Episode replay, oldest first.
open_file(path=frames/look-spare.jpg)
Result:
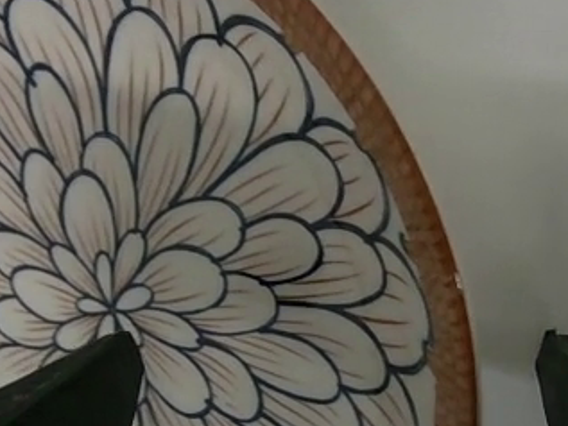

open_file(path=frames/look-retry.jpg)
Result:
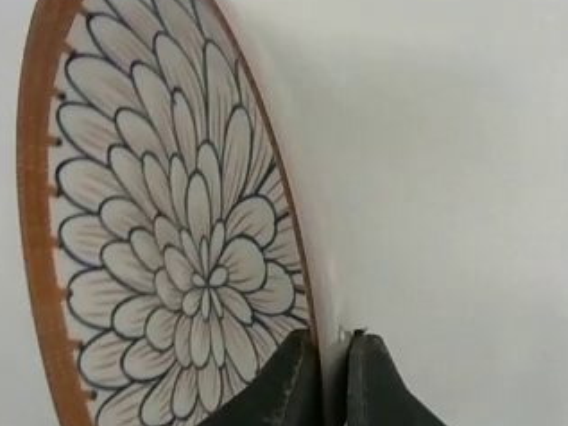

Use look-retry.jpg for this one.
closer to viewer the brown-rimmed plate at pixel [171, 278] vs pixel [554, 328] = The brown-rimmed plate at pixel [171, 278].
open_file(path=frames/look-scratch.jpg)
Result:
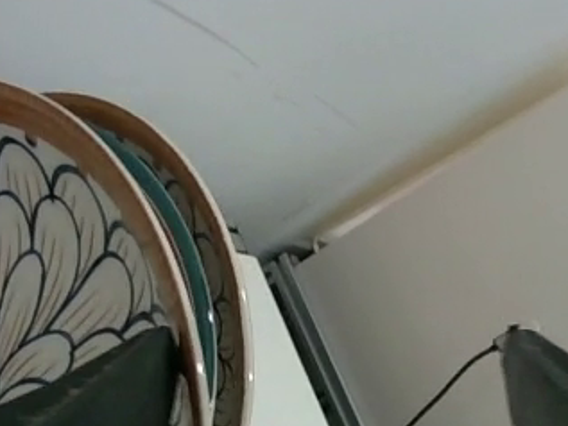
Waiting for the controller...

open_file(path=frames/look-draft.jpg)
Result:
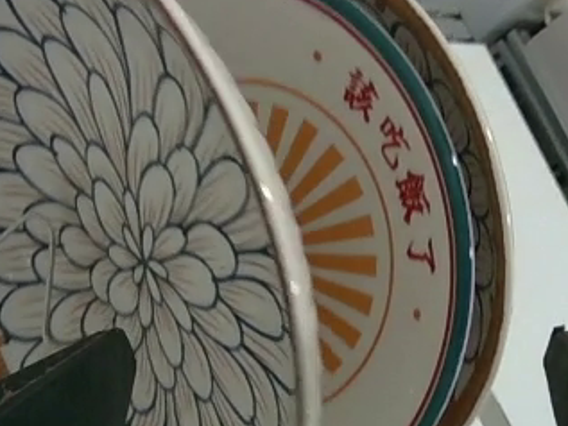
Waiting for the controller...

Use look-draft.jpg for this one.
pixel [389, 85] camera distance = 8in.
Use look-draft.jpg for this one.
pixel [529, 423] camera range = 18in.
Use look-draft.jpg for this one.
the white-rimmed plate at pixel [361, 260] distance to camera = 9in.
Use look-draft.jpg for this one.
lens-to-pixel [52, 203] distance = 9in.
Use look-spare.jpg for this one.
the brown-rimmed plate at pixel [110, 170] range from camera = 7in.
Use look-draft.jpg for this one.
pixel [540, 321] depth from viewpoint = 21in.
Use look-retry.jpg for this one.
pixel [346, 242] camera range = 11in.
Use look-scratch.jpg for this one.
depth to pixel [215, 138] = 27in.
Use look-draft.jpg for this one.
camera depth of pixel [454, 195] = 8in.
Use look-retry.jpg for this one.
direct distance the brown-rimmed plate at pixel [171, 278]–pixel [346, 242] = 4in.
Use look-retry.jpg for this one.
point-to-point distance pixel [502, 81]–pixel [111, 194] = 6in.
